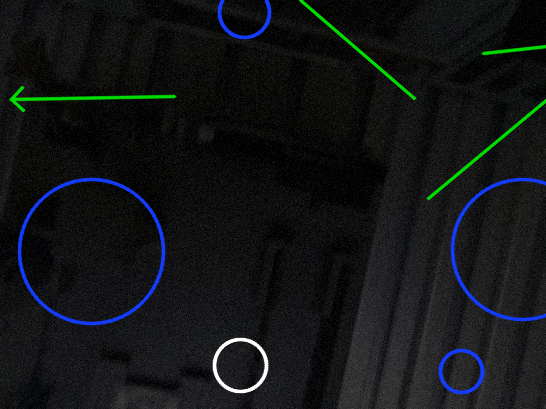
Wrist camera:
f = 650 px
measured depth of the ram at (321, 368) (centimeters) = 36.3
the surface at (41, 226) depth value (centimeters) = 35.5
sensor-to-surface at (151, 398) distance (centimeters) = 34.8
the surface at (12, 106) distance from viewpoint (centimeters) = 36.2
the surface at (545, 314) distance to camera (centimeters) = 39.2
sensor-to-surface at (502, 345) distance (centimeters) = 38.9
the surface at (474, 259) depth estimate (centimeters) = 38.8
